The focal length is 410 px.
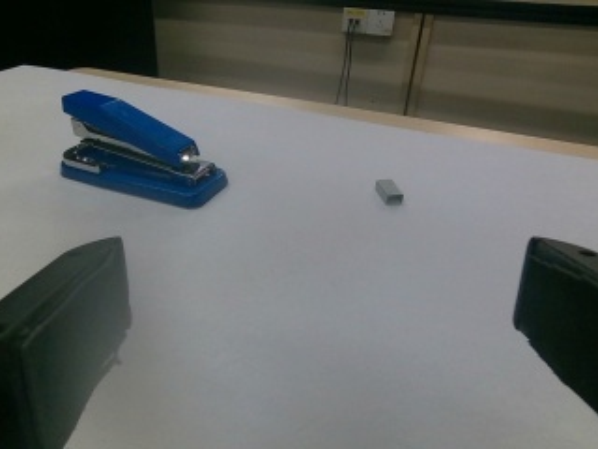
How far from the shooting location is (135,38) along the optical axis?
1.236 metres

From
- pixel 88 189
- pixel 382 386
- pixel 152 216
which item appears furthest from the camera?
pixel 88 189

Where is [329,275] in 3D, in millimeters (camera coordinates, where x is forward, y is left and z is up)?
(232, -17, -29)

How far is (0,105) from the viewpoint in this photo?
44.7 centimetres

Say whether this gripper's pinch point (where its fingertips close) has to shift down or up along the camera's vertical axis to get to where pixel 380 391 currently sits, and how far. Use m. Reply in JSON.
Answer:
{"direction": "down", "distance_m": 0.065}

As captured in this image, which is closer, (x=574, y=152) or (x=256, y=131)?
(x=256, y=131)

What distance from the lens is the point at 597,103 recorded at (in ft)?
4.252

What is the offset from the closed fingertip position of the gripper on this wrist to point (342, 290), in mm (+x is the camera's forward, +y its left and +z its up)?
(109, -19, -30)

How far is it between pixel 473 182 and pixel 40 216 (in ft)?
1.065

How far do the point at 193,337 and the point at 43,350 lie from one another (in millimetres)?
138

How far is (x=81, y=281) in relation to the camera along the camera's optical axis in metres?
0.070

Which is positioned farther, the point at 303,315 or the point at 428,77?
the point at 428,77

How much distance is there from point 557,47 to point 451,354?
1426mm

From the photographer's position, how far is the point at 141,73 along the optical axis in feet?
4.314

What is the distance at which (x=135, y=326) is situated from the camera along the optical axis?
19.6 cm

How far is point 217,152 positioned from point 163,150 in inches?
3.31

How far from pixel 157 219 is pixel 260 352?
0.428ft

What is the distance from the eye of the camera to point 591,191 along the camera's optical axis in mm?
323

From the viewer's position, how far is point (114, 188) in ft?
0.977

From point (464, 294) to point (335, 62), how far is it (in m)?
1.401

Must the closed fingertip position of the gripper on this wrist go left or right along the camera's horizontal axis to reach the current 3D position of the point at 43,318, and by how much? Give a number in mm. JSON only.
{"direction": "left", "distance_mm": 43}

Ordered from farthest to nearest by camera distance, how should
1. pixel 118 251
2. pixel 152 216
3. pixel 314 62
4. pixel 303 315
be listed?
pixel 314 62, pixel 152 216, pixel 303 315, pixel 118 251

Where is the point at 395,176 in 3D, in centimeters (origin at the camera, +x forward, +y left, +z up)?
(33.5, -7.8, 3.9)

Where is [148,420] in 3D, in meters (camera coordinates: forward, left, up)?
(0.158, 0.060, -0.078)

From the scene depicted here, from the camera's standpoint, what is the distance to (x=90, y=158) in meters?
0.310

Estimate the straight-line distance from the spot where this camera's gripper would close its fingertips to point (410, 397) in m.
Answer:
0.098

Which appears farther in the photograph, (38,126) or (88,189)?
(38,126)
